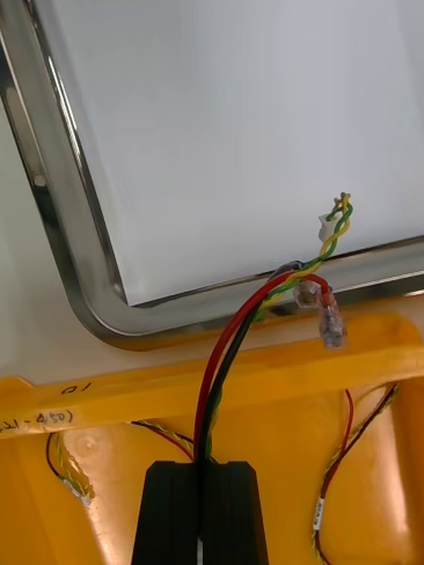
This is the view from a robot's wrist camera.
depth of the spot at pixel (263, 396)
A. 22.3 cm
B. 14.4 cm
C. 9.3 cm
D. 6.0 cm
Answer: A
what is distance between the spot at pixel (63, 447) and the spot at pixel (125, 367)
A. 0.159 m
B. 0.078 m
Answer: B
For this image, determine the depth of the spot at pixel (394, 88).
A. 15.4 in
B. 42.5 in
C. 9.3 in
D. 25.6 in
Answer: C
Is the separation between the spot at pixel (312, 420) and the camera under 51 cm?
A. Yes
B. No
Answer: A
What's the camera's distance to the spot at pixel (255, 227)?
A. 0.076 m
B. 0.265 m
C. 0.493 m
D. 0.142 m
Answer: B
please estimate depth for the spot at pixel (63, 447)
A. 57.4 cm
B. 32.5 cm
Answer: B
